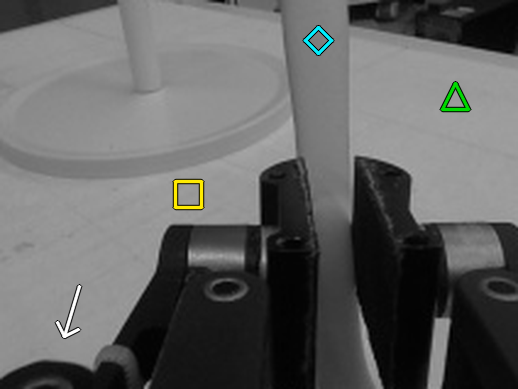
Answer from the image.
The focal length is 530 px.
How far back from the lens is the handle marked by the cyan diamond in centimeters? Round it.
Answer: 13
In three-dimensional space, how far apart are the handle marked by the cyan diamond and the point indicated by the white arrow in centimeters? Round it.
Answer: 14
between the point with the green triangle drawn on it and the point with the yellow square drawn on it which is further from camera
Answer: point with the green triangle drawn on it
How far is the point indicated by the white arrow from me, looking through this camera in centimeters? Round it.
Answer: 20
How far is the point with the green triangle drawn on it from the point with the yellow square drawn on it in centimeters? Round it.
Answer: 20
